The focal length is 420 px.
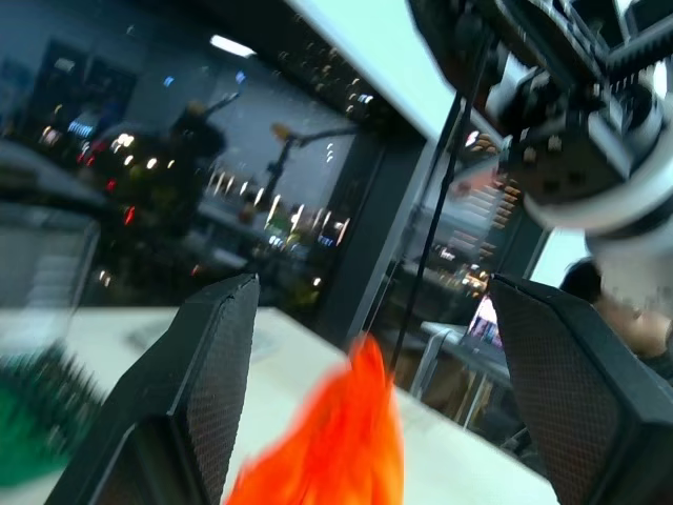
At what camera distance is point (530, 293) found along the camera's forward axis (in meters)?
0.084

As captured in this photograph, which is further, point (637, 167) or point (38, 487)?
point (38, 487)

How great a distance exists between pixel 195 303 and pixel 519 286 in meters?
0.068

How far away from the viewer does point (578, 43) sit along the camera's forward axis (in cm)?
12.9

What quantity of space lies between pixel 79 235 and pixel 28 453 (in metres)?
0.189

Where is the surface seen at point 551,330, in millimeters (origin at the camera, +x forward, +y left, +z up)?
(75, -39, -14)

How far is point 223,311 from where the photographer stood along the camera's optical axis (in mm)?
76

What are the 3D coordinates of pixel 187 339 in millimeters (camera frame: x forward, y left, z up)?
(69, 24, -14)

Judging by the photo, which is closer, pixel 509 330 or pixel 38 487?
pixel 509 330

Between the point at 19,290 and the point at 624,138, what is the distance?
1.465 ft

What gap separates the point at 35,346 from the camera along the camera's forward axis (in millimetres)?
388

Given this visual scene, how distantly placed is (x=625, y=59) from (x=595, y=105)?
1.7cm

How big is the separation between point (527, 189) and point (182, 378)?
15.1cm

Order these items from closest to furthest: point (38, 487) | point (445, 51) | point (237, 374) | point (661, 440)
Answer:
point (661, 440) → point (237, 374) → point (445, 51) → point (38, 487)

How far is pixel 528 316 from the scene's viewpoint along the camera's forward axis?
0.275 feet

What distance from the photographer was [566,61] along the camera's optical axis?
5.16 inches

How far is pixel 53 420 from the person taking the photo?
0.327 metres

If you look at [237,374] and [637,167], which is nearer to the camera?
[237,374]

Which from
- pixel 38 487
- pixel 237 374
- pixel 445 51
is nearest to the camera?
pixel 237 374

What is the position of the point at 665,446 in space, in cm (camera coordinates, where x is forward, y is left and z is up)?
(5.6, -4.5, -2.6)

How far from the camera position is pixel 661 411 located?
57 millimetres

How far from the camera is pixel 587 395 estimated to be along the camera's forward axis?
0.064 metres
